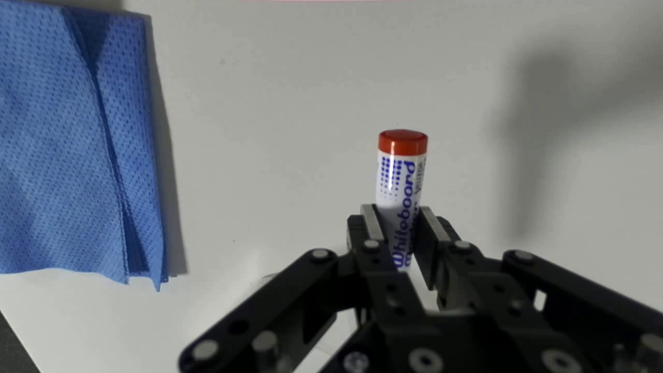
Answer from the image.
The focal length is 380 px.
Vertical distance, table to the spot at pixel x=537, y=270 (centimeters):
12.1
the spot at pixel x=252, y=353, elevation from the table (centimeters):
15.6
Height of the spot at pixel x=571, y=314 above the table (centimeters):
13.5
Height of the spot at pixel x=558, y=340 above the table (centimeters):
15.6
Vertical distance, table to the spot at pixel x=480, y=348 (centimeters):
15.4
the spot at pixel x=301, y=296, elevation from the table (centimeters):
13.7
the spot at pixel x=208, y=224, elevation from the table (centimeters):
0.0
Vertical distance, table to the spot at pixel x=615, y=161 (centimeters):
0.0
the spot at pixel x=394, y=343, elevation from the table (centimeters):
15.8
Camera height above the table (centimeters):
20.8
